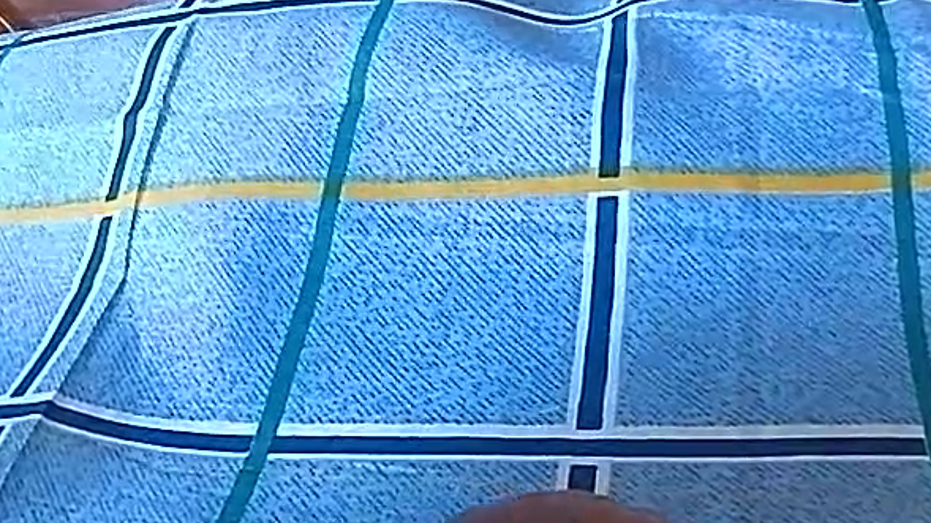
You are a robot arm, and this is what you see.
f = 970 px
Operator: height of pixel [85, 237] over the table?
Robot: About 16 mm
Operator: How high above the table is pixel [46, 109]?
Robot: About 43 mm
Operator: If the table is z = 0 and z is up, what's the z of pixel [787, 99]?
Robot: About 36 mm
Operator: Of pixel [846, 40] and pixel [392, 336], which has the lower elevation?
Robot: Pixel [392, 336]
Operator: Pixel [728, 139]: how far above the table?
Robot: About 29 mm
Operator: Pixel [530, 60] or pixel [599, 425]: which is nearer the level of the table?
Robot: Pixel [599, 425]
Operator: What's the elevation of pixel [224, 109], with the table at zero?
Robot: About 39 mm
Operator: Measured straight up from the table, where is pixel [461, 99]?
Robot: About 38 mm
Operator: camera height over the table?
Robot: About 148 mm
